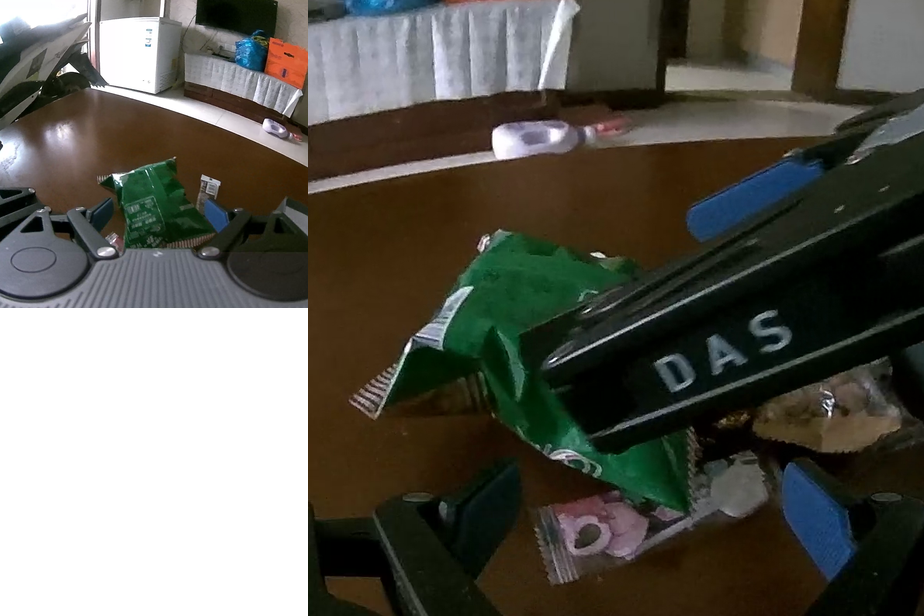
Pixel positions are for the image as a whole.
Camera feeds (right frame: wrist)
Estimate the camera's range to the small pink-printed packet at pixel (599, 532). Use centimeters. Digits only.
19
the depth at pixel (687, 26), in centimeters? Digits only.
325
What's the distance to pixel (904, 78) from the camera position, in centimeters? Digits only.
266
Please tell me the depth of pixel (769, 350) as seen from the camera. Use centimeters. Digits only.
9
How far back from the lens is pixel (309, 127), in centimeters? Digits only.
151
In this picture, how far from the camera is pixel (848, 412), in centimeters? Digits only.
22
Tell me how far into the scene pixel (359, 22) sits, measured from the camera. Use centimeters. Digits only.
138
